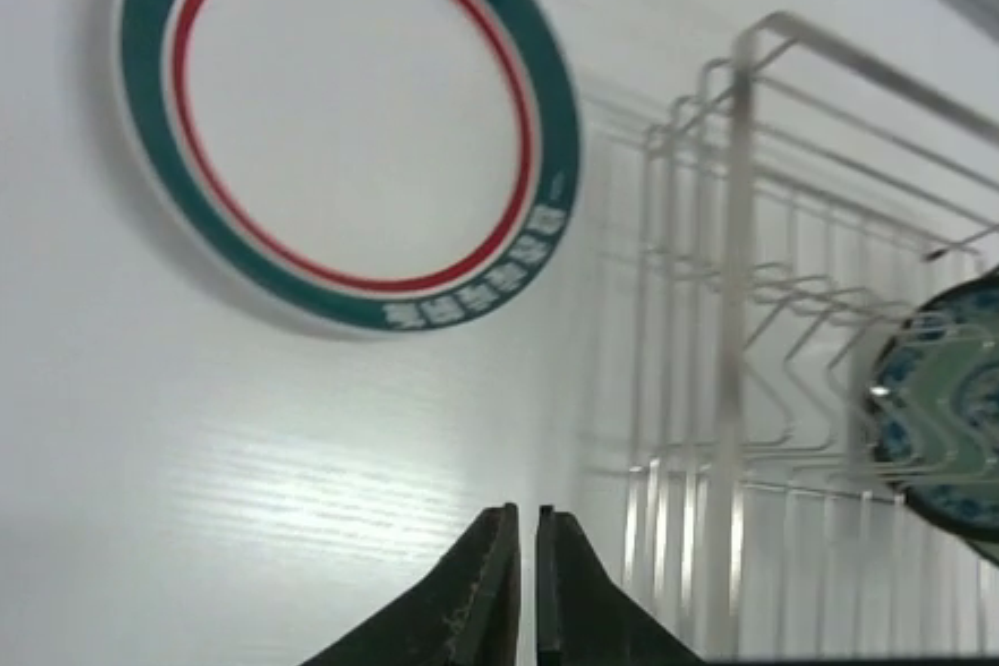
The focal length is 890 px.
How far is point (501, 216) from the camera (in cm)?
40.1
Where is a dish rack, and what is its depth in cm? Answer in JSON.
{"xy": [807, 195], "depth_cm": 52.5}
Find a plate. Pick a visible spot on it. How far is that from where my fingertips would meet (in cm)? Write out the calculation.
Where the fingertips would meet: pixel (525, 528), depth ≈ 14.9 cm
Plate: pixel (347, 87), depth ≈ 37.2 cm
Ahead = object depth − fingertip depth = 37.2 − 14.9 = 22.3 cm
Right of the fingertips ≈ -8.5 cm
Down from the fingertips ≈ -15.8 cm
Straight-line distance = √(ahead² + right² + down²) = √(22.3² + (-8.5)² + (-15.8)²) = 28.6 cm
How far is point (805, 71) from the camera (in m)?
0.536
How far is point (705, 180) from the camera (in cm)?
48.1
